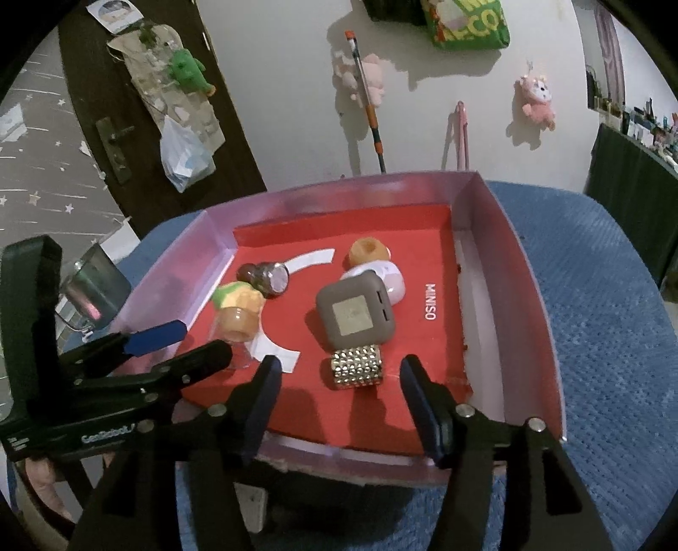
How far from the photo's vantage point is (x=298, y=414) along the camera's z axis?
0.520 feet

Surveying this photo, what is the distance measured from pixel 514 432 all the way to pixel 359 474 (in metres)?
0.069

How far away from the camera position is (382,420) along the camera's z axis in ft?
0.466

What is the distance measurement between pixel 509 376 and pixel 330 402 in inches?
4.49

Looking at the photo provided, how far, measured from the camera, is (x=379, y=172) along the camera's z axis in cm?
117.5

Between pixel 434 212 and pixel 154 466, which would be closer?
pixel 154 466

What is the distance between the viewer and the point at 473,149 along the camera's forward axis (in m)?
0.942

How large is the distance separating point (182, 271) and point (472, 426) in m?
0.304

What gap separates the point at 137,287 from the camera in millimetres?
203

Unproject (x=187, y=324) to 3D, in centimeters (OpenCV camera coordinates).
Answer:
(-16.8, 3.4, 24.9)

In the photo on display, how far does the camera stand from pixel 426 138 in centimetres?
97.7

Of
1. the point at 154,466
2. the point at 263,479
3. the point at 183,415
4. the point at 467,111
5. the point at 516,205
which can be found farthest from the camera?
the point at 467,111

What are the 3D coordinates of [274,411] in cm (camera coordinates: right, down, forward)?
(-4.5, 8.1, 16.3)

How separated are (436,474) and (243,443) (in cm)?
8.5

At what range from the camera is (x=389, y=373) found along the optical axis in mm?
163

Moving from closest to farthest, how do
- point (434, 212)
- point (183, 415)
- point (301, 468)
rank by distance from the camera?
1. point (301, 468)
2. point (183, 415)
3. point (434, 212)

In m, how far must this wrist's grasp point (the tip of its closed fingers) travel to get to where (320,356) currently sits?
0.061

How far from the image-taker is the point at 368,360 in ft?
0.484

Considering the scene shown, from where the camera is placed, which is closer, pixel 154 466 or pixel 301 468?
pixel 154 466

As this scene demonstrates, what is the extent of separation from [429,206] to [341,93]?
41.51 inches

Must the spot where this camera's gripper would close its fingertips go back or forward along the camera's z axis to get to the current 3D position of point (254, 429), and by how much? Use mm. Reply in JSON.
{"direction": "back", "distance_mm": 55}

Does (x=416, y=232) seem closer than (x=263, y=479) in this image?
No

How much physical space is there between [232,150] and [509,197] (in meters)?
1.244

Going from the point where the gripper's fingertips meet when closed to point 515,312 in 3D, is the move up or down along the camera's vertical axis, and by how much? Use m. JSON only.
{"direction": "up", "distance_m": 0.026}

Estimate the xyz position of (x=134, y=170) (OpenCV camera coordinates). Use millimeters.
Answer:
(-697, -421, 602)

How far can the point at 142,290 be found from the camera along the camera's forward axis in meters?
0.209

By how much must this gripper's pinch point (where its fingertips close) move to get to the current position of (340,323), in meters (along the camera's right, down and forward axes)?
(-0.001, -0.017, 0.043)
